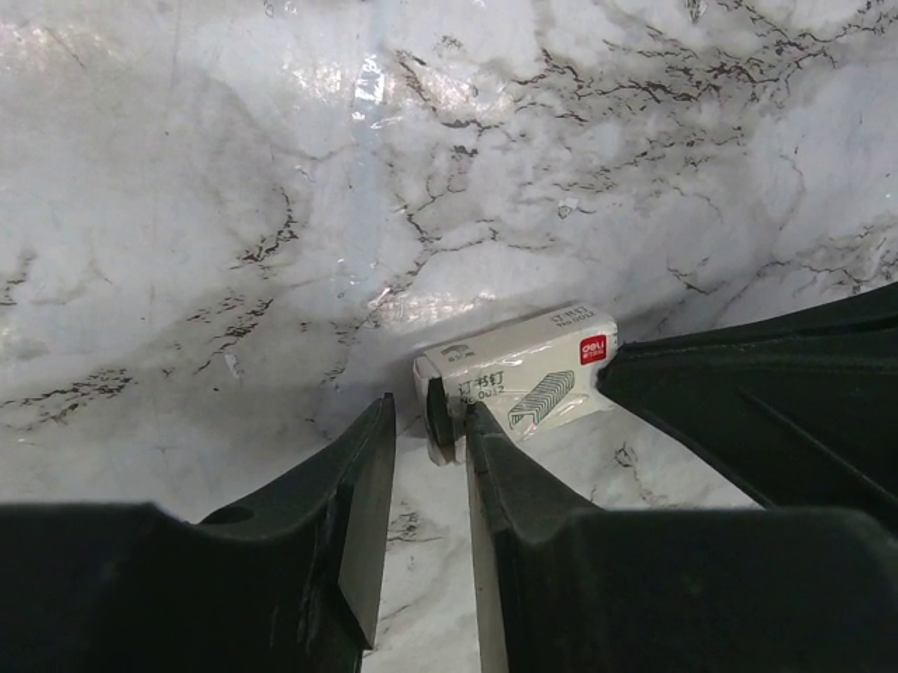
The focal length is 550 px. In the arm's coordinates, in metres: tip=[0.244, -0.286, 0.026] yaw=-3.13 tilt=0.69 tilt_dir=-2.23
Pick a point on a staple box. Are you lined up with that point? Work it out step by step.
Staple box: pixel (526, 376)
Where the gripper would land, going straight down: (429, 412)
Error right in the image: about 0.028 m
Error up in the image: about 0.007 m
Image right, in the arm's axes = (cos(yaw), sin(yaw)) = (cos(-3.13), sin(-3.13)) = (-1.000, -0.012)
Image up, in the arm's axes = (-sin(yaw), cos(yaw)) = (0.012, -1.000)
Move = error right * image right + error up * image up = 0.028 * (-1.000, -0.012) + 0.007 * (0.012, -1.000) = (-0.028, -0.007) m
Target = tip + move = (0.244, -0.286) + (-0.028, -0.007) = (0.216, -0.293) m
Length of the move = sqrt((-0.028)^2 + (-0.007)^2) = 0.029 m
Lined up (within 0.02 m)? 0.029 >= 0.02, so no
